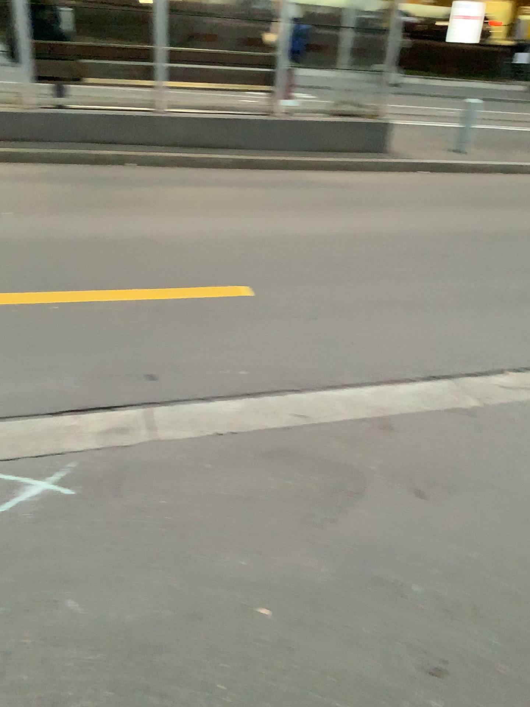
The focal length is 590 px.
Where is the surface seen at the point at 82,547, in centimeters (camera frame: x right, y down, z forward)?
(-53, 59, 172)

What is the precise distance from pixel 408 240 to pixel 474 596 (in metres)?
3.69

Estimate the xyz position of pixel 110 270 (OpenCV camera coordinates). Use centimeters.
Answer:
(-102, -50, 388)

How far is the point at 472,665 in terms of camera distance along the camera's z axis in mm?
1477

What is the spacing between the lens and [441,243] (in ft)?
16.2

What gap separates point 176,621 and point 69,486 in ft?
2.14

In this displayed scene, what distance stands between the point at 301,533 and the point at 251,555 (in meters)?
0.19

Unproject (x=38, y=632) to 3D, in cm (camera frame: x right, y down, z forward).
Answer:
(-57, 72, 147)

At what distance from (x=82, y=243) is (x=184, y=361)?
181 cm

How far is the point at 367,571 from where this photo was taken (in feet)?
5.66

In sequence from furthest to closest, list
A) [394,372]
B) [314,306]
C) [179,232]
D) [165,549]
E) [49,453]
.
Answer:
[179,232] → [314,306] → [394,372] → [49,453] → [165,549]

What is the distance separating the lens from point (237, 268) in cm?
407

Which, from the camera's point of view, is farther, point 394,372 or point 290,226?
point 290,226

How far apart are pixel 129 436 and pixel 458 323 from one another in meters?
2.22

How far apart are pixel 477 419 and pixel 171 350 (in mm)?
1522

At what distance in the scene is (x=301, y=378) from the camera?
288 centimetres

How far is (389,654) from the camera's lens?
4.87ft

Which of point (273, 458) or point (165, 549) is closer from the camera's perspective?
point (165, 549)

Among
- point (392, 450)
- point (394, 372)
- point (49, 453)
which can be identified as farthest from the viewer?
point (394, 372)

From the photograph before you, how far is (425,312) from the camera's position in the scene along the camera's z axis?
146 inches

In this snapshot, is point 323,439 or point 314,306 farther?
point 314,306

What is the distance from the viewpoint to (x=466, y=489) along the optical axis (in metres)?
2.10

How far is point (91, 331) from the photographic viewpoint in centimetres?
316
